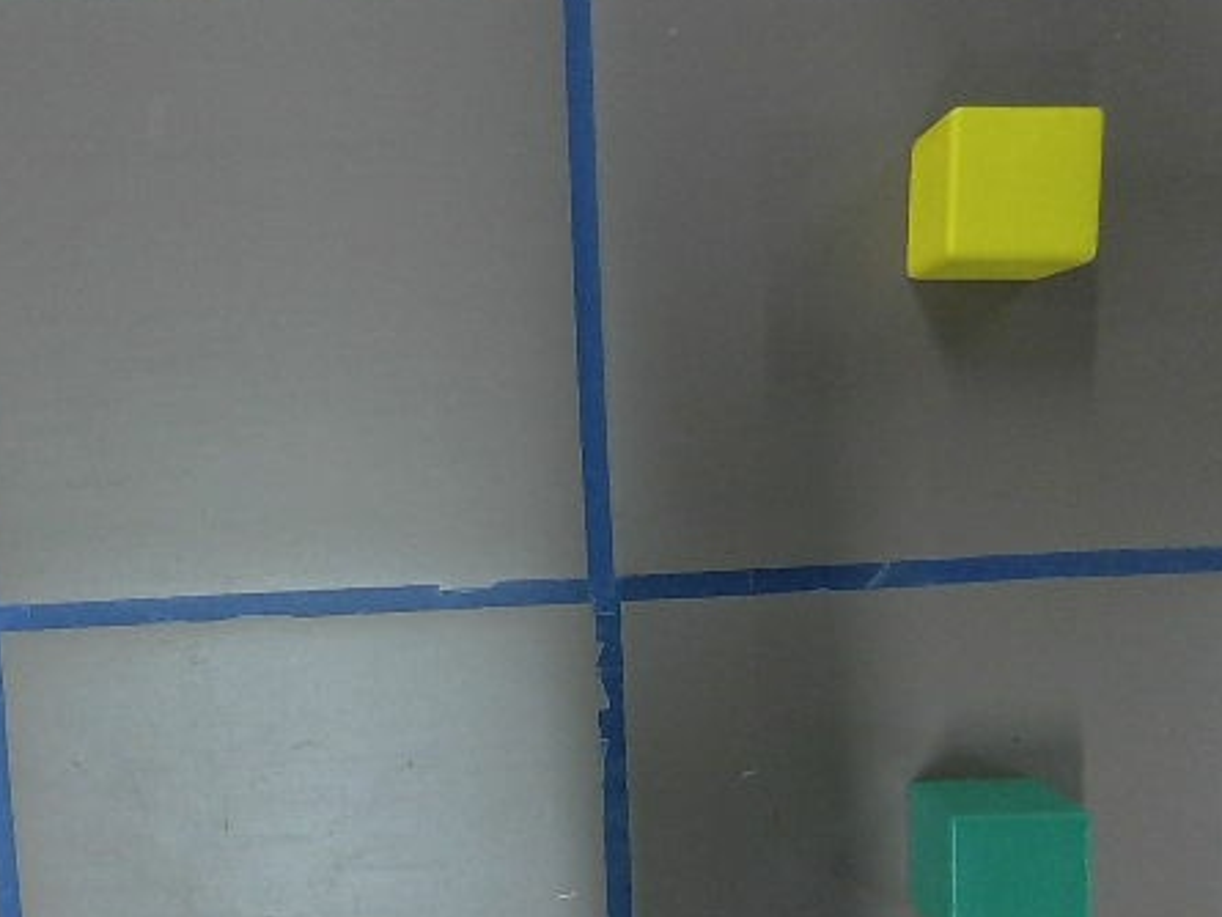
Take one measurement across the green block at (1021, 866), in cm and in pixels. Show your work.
True size ≈ 6.1 cm
Edges: (913, 866), (1091, 866)
Apparent size = 1091 - 913 = 178 px
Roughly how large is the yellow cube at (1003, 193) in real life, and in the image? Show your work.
True size ≈ 6.2 cm
Edges: (910, 193), (1099, 193)
Apparent size = 1099 - 910 = 189 px
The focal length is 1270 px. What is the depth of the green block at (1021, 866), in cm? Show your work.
Distance from the camera = focal length · true size / apparent size = 1270 · 6.1 / 178 = 43.5 cm
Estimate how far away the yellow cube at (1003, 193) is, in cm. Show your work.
Distance from the camera = focal length · true size / apparent size = 1270 · 6.2 / 189 = 41.7 cm
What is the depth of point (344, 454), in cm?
48.1
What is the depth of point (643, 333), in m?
0.474
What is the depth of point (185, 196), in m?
0.473
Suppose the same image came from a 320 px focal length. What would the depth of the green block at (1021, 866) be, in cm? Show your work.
Distance from the camera = focal length · true size / apparent size = 320 · 6.1 / 178 = 11.0 cm
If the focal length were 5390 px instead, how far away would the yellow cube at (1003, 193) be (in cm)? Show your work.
Distance from the camera = focal length · true size / apparent size = 5390 · 6.2 / 189 = 176.8 cm
